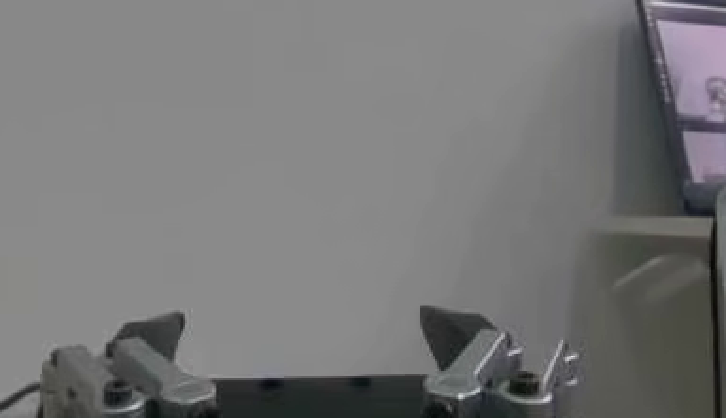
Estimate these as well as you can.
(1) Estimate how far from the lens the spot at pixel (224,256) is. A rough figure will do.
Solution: About 60 centimeters.
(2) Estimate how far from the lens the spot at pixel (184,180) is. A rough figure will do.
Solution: About 59 centimeters.
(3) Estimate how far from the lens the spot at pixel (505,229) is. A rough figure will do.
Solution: About 66 centimeters.
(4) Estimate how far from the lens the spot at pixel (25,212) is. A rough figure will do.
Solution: About 56 centimeters.
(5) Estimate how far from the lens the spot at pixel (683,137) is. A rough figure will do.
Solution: About 64 centimeters.
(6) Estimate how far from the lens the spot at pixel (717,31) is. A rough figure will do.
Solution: About 69 centimeters.
